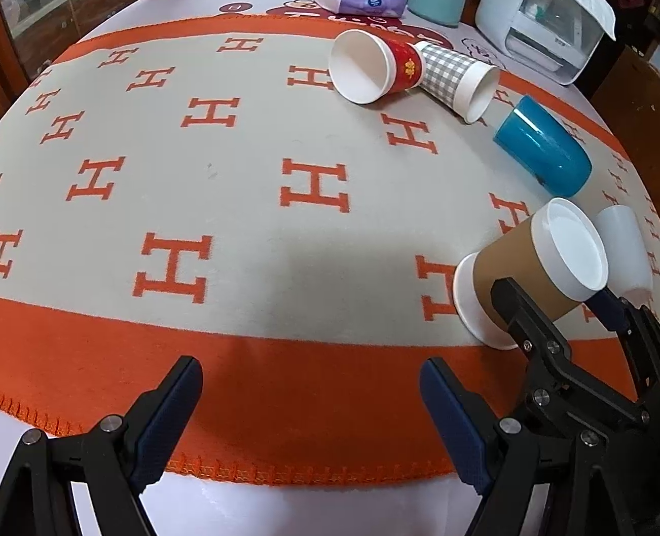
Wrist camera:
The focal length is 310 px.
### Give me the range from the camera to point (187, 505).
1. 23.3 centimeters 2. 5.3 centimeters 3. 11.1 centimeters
3. 11.1 centimeters

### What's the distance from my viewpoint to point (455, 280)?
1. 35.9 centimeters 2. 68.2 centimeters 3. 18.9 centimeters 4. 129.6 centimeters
3. 18.9 centimeters

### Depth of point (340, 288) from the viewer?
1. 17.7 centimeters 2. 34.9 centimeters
1. 17.7 centimeters

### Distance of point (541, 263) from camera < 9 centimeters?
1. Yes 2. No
2. No

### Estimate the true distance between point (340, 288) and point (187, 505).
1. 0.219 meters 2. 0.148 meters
2. 0.148 meters

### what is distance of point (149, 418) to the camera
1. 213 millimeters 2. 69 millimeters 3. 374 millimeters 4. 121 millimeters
2. 69 millimeters

